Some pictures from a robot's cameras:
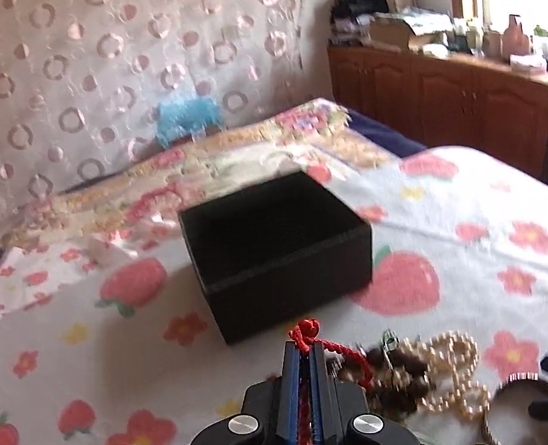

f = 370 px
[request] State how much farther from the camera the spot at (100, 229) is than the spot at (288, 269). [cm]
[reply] Roughly 80.2 centimetres.
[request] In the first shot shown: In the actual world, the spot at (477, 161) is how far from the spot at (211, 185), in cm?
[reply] Close to 85.8 centimetres.
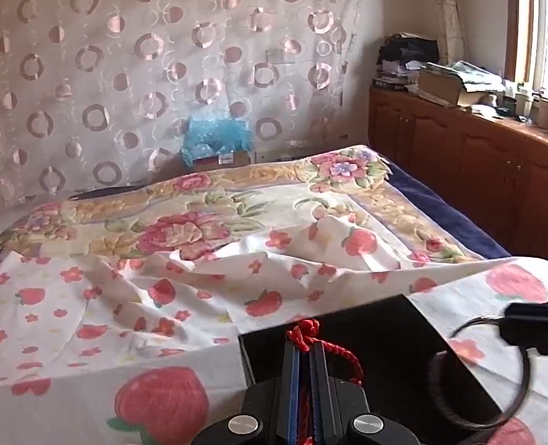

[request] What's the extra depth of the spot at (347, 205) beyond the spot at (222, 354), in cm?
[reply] 84.8 centimetres behind.
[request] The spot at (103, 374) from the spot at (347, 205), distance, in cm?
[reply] Best guess: 96.5 centimetres.
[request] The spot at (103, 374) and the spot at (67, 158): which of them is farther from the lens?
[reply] The spot at (67, 158).
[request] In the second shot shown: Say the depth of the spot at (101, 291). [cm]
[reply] About 78.6 centimetres from the camera.
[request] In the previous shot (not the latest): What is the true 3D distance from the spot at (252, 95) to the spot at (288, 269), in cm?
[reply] Around 204.1 centimetres.
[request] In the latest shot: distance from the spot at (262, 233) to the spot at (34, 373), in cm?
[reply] Approximately 67.9 centimetres.
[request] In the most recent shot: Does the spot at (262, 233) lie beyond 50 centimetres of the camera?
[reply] Yes.
